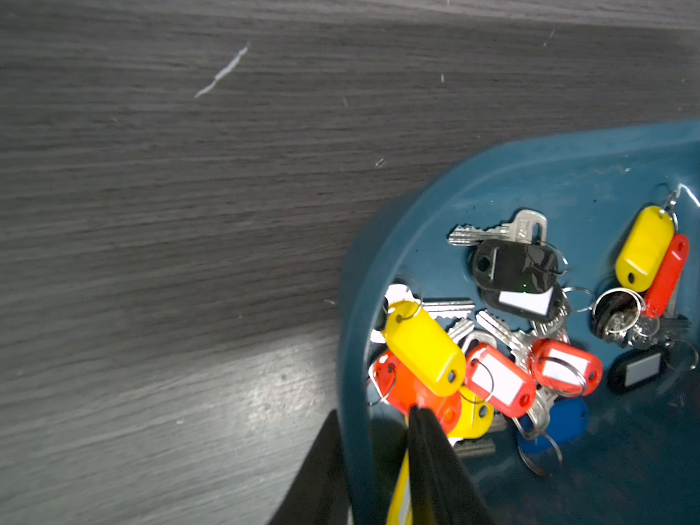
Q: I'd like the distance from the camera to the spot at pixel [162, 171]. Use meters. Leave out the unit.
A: 0.105
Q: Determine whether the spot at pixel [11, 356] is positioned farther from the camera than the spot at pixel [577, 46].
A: no
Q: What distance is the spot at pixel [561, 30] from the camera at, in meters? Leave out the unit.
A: 0.133
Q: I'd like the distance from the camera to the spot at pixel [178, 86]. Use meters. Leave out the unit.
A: 0.102
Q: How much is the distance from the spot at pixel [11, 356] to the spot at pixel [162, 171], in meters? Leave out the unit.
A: 0.069
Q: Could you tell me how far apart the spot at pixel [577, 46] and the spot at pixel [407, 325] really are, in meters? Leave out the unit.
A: 0.145
